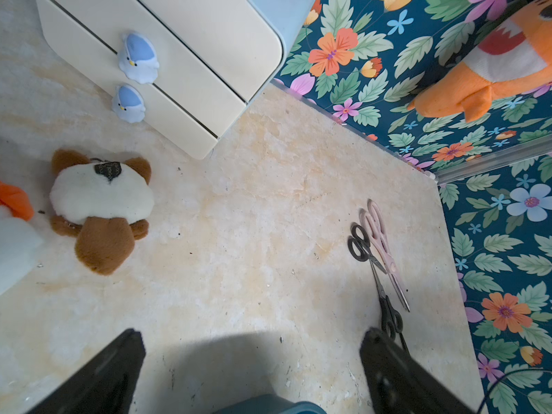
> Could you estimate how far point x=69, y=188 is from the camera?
around 6.5 inches
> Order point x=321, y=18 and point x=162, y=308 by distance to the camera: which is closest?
point x=162, y=308
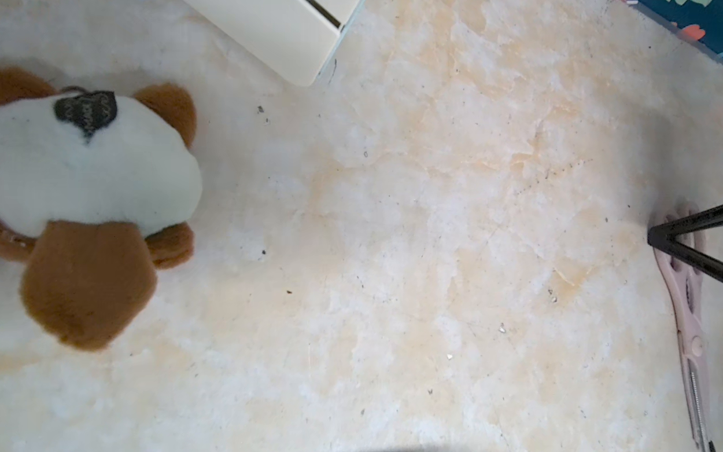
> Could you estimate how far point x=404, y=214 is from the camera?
around 9.3 inches
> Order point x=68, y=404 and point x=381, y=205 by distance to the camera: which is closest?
point x=68, y=404
